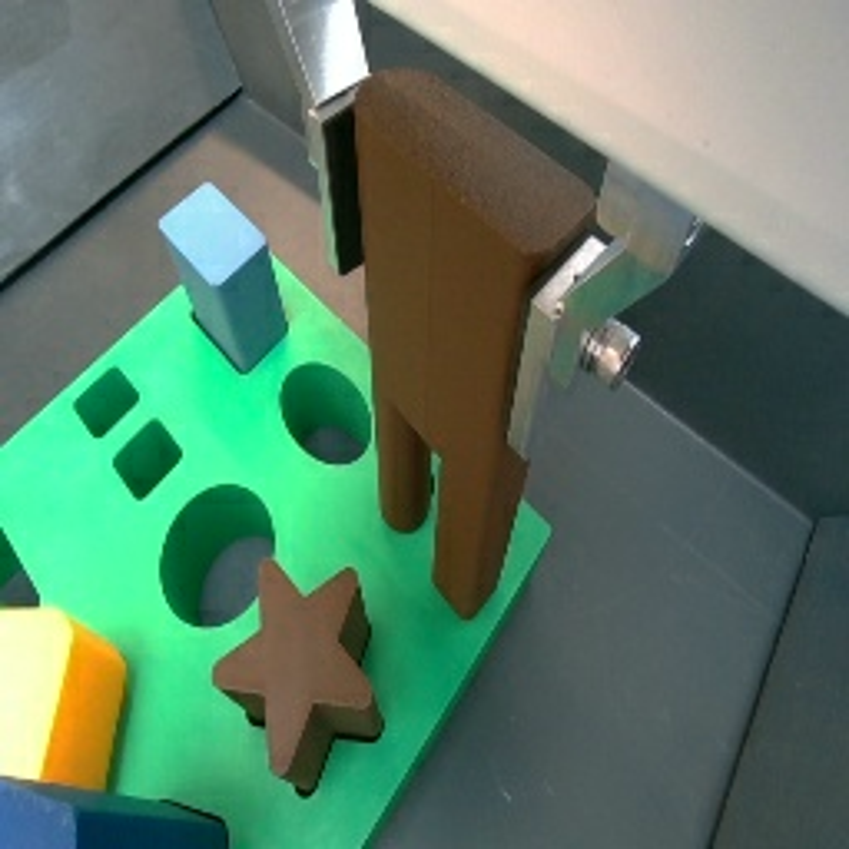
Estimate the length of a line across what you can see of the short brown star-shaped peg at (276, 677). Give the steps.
Physical size ≈ 4.5 cm
Endpoints: (221, 686), (359, 666)
Size in the image = √((359 − 221)² + (686 − 666)²) = 139 px
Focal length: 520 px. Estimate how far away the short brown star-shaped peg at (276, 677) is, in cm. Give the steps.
Depth = focal length × physical size / size in the image = 520 × 4.5 / 139 = 16.8 cm
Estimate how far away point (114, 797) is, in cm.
14.5
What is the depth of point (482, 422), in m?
0.142
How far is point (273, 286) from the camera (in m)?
0.264
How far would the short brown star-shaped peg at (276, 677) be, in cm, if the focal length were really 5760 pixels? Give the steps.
Depth = focal length × physical size / size in the image = 5760 × 4.5 / 139 = 186.5 cm
